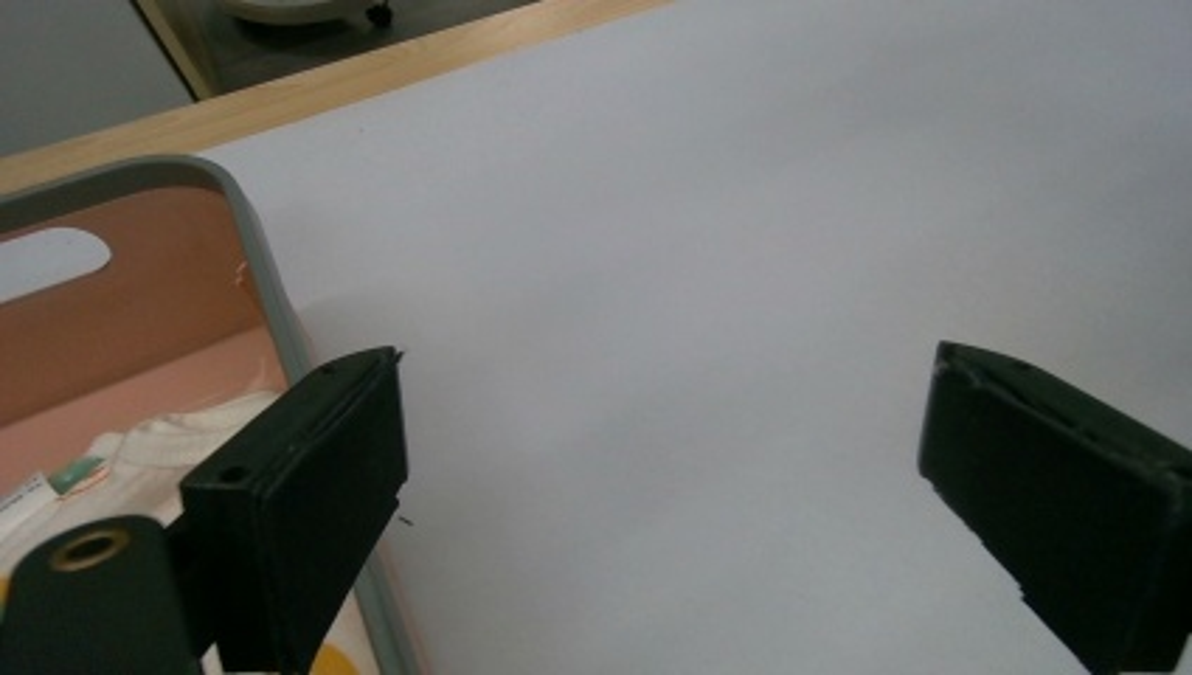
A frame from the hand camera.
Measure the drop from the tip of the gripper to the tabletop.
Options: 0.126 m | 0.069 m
0.126 m
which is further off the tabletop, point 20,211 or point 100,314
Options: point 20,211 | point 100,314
point 20,211
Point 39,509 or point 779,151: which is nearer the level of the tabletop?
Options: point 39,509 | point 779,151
point 779,151
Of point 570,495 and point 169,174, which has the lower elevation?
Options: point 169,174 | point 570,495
point 570,495
